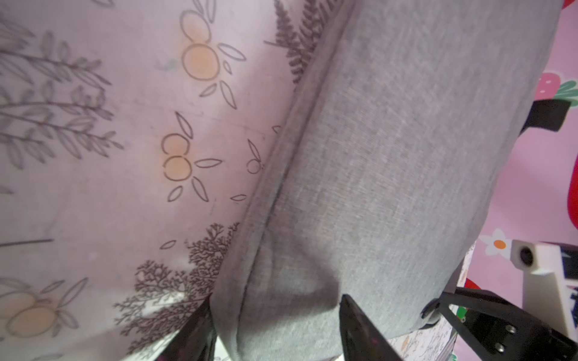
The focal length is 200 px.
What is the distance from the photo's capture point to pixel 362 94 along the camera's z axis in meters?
0.070

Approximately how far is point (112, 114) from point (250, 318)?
0.271 feet

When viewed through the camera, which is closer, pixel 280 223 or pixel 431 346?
pixel 280 223

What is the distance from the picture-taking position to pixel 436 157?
0.318 feet

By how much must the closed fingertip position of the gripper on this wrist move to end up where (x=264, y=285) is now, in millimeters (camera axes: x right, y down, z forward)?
(-8, -12, -15)

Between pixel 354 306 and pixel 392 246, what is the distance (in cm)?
4.3

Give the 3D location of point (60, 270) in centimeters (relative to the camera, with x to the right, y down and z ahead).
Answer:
(-6.9, 2.5, 6.2)

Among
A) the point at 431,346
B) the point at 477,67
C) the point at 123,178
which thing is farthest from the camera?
the point at 431,346

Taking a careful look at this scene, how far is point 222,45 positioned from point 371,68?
0.174 ft

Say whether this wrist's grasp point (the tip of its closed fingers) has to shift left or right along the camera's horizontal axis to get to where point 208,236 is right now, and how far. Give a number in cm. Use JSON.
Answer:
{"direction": "left", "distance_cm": 3.2}

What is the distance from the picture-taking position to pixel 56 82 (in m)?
0.053

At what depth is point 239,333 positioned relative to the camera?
80 mm

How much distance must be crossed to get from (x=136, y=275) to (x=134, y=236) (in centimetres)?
1.5

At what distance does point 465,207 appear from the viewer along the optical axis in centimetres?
14.9

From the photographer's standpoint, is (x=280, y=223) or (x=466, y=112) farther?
(x=466, y=112)

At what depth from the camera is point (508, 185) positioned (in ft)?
1.279

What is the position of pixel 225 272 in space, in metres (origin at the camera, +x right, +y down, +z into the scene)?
(-0.024, 0.033, 0.081)

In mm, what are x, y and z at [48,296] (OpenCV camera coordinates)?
(-72, 32, 62)

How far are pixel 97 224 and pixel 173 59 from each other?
5.6 cm

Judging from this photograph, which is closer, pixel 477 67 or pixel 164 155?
pixel 164 155

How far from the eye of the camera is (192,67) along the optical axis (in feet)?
0.227

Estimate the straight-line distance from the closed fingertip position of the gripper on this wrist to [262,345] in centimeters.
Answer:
2.0

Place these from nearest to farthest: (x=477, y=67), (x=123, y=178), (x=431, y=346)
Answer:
(x=123, y=178)
(x=477, y=67)
(x=431, y=346)

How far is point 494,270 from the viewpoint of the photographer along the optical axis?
43.6 centimetres

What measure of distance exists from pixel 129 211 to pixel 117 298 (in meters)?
0.030

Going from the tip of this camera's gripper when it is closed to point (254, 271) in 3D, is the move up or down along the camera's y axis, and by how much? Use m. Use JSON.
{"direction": "up", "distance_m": 0.019}

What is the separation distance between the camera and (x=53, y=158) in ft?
0.184
